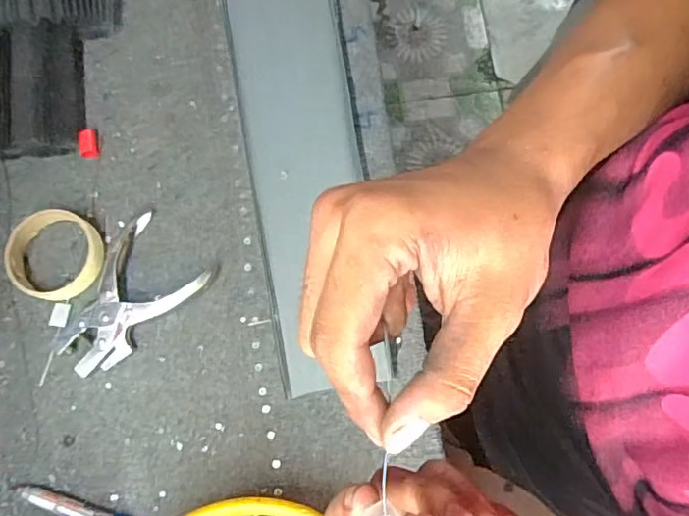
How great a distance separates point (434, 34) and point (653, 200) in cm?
144.9

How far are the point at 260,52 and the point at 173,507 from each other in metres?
0.451

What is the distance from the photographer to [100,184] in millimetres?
583

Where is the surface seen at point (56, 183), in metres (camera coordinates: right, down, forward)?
(-0.294, -0.076, 0.587)

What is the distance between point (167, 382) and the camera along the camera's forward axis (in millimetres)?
540

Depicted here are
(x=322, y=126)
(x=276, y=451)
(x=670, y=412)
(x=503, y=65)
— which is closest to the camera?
(x=670, y=412)

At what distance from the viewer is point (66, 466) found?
520 millimetres

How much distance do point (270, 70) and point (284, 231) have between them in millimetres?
179

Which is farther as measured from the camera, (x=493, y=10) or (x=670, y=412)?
(x=493, y=10)

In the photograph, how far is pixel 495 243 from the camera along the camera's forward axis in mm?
221

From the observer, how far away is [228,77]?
0.609m

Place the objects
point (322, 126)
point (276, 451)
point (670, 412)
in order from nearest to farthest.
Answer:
point (670, 412) < point (276, 451) < point (322, 126)

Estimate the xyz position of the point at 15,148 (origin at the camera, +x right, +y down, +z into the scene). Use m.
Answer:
(-0.333, -0.111, 0.581)

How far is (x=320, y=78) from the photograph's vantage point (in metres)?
0.595

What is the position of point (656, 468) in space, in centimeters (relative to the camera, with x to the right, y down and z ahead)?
(16.1, 10.9, 29.7)

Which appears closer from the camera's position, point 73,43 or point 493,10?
point 73,43

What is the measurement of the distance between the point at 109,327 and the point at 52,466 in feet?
0.436

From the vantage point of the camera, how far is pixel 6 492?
514 millimetres

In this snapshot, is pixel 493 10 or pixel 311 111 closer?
pixel 311 111

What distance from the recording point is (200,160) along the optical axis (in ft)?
1.927

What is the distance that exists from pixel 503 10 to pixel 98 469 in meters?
1.550

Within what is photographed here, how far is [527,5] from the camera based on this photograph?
159.6 centimetres

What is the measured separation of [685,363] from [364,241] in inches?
6.56
